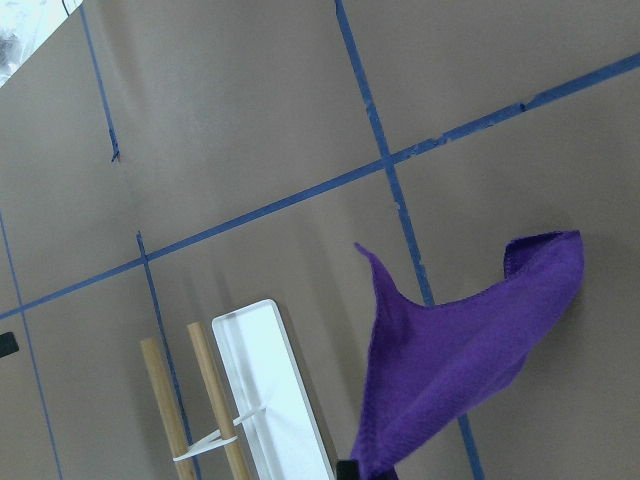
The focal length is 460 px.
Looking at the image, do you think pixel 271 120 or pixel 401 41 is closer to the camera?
pixel 401 41

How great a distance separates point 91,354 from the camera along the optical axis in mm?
776

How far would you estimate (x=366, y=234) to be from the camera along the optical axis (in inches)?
18.56

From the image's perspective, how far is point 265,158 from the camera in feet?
1.753

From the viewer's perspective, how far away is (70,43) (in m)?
0.725

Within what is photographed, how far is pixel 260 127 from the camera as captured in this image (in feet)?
1.752

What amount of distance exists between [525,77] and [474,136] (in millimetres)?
60

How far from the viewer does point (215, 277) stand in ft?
1.957

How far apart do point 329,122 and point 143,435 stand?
1.847 ft

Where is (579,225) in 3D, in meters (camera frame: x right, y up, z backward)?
(0.205, 0.010, -0.367)

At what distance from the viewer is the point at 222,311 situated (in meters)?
0.596

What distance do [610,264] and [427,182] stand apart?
0.533ft

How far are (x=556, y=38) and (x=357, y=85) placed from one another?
0.587 ft

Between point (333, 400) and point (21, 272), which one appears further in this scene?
point (21, 272)

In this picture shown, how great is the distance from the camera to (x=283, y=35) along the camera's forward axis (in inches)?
19.88

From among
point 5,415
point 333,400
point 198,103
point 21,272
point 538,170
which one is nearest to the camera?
point 538,170

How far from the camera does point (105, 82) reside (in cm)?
68.5

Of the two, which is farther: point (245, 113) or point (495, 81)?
point (245, 113)

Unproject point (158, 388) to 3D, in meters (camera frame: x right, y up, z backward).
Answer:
(-0.166, -0.153, -0.472)

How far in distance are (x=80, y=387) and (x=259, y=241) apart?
0.499m

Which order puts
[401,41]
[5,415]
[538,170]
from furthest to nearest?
[5,415] → [401,41] → [538,170]

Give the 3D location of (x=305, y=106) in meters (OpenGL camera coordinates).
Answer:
(-0.017, 0.142, -0.498)

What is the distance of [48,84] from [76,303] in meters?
0.370
